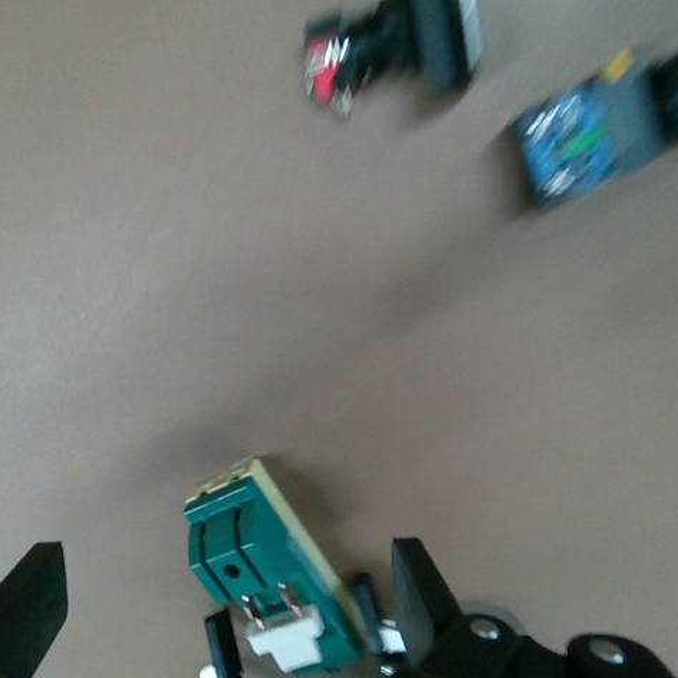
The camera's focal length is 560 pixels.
range to the green terminal block:
268 mm
offset from gripper axis to the green terminal block:
8 mm to the right / 55 mm down
